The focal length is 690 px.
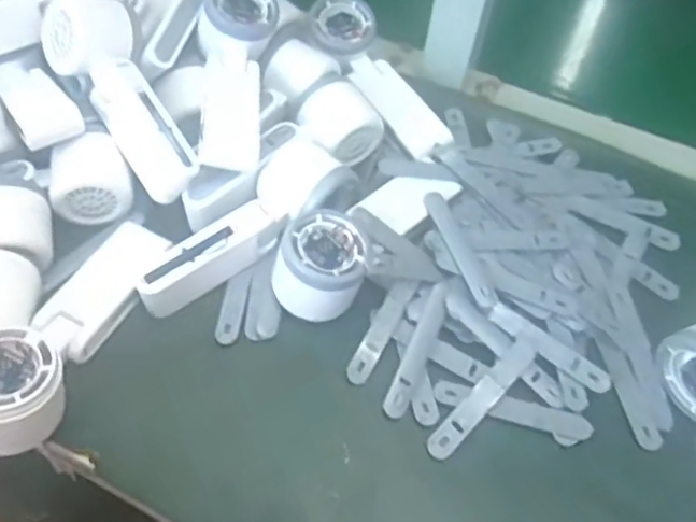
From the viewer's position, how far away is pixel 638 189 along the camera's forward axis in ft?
1.82

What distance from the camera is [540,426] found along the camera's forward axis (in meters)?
0.44

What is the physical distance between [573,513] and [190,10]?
431 millimetres

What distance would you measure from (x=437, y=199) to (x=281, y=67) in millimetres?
167

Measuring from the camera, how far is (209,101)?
0.50 metres

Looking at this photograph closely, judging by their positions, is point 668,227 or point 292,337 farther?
point 668,227

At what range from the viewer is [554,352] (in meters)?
0.46

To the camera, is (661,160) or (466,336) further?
(661,160)

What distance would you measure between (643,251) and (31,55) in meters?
0.49

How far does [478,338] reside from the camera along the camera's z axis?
46.5 centimetres

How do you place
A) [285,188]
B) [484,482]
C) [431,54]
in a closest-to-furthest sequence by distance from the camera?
[484,482] → [285,188] → [431,54]

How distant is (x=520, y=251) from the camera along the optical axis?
0.49 m

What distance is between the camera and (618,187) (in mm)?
551

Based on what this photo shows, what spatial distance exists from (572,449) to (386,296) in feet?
0.47

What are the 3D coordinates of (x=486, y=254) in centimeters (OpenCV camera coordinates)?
(9.3, -0.7, 48.3)

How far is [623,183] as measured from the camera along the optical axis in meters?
0.55

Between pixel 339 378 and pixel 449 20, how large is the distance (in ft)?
0.97

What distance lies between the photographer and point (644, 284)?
0.51m

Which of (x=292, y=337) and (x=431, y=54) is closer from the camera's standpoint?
(x=292, y=337)

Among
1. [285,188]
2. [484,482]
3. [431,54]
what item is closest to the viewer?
[484,482]

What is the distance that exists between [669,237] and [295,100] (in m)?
0.30

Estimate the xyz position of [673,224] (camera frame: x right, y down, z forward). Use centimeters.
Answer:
(24.2, -3.0, 53.7)

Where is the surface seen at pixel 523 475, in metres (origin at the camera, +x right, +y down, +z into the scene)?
(0.102, 0.124, 0.434)
